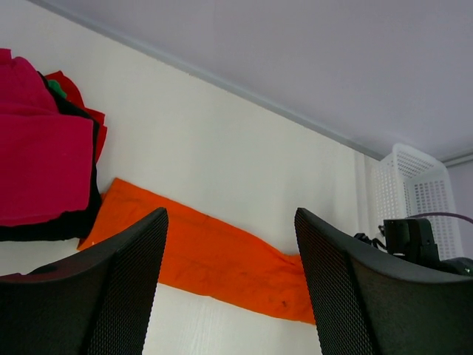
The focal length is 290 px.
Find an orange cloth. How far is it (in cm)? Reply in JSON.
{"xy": [212, 259], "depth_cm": 54.8}
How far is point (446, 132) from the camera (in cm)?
75.7
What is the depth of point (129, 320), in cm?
9.6
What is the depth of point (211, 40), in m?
0.57
